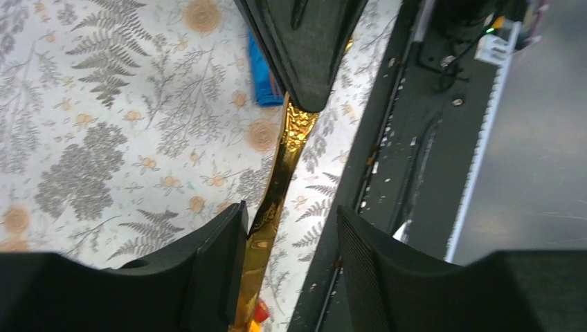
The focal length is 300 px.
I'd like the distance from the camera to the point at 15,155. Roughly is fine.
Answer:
14 inches or so.
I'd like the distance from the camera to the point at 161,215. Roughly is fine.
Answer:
14 inches or so.
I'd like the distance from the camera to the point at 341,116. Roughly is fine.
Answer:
15 inches or so.
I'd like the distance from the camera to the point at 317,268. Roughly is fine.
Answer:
14 inches or so.
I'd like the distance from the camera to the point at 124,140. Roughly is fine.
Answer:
14 inches or so.
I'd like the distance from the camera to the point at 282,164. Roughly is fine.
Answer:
5 inches or so.
